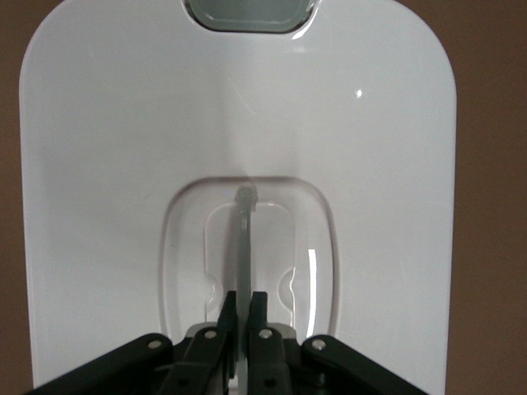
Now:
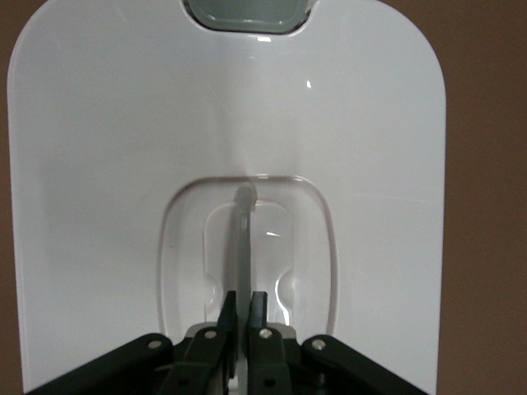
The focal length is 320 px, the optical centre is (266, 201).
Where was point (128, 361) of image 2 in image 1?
on the gripper
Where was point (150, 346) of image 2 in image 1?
on the gripper
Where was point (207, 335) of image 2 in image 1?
on the gripper
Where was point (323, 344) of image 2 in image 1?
on the gripper
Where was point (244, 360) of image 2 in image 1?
on the gripper
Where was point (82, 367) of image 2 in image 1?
on the gripper
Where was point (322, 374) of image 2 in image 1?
on the gripper
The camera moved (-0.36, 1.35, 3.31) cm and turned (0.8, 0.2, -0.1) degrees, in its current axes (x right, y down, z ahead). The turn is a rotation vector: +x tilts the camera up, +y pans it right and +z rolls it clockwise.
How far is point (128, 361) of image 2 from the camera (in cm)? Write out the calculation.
In image 1: it moves with the camera, so can't triangulate
Depth by eye ≈ 10.1 cm
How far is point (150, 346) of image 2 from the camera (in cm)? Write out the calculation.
In image 1: it moves with the camera, so can't triangulate
Depth by eye ≈ 11.0 cm
